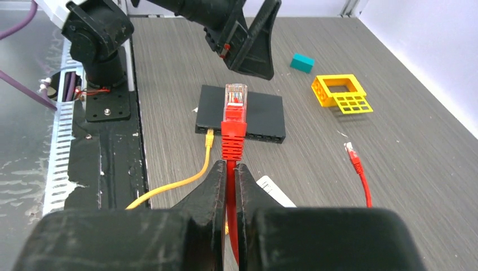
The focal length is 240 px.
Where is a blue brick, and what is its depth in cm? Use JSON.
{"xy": [302, 62], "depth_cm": 56.3}
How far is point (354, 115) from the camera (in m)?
0.521
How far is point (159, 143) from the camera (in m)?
0.404
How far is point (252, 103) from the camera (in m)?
0.458
